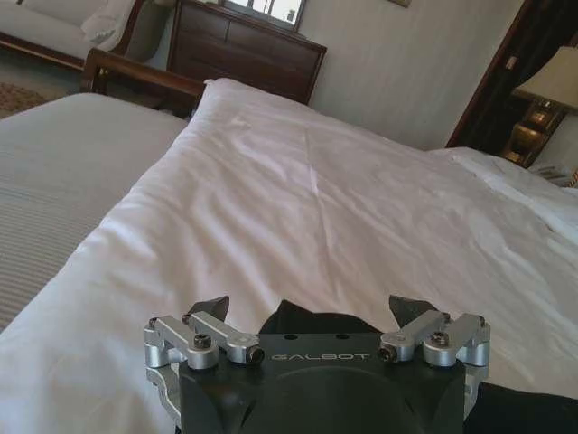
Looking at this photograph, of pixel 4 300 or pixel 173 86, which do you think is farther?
pixel 173 86

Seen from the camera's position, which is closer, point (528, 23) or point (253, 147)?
point (253, 147)

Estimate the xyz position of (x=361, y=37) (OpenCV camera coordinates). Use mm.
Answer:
(629, -1639, 3152)

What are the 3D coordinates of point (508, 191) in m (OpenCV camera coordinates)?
(0.791, -0.111, 1.290)

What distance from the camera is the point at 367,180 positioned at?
0.870 m

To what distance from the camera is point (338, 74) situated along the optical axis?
3.284 m

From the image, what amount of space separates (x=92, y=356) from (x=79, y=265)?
0.122 meters

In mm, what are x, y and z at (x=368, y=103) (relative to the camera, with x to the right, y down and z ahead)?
(749, -1136, 3418)

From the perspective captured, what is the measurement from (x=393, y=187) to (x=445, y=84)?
3030mm

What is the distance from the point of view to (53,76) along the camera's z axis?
2.772 m

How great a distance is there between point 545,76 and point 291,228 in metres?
2.386

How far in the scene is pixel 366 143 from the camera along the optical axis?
3.979ft

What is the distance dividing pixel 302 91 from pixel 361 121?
87.3 cm

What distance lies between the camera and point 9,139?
847mm

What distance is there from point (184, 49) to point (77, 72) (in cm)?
83.0

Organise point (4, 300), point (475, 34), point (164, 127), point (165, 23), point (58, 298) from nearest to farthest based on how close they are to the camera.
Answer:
point (58, 298) < point (4, 300) < point (164, 127) < point (165, 23) < point (475, 34)

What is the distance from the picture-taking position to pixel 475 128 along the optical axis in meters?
3.384

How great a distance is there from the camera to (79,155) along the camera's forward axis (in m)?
0.888

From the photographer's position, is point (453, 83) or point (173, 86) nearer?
point (173, 86)

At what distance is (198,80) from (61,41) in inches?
37.61

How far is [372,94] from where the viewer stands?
3.384 metres

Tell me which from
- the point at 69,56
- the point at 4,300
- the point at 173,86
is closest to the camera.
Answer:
the point at 4,300

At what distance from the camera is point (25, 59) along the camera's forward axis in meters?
2.855
